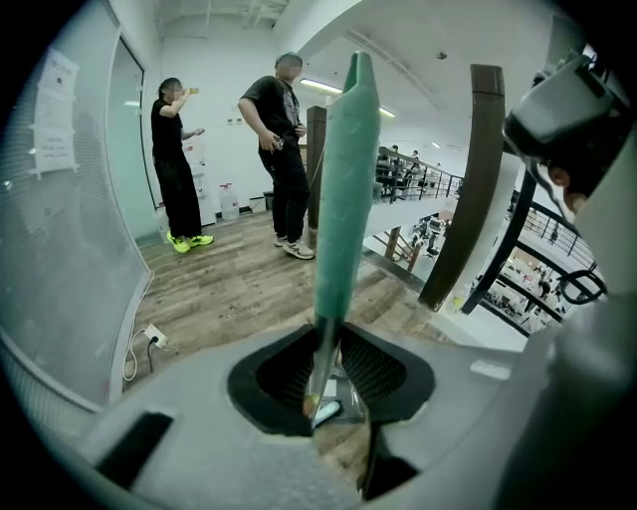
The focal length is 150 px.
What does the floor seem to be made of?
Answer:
Wood or wood-look planks
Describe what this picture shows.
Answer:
A fisheye view from a gripper holding an upright green, pen-like object, with two people in dark clothes standing on an upper floor beside a railing that overlooks a busy lower area.
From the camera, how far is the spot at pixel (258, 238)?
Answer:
1.6 m.
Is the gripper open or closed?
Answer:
The gripper is partly closed, with its jaws around a green, pen-like object.
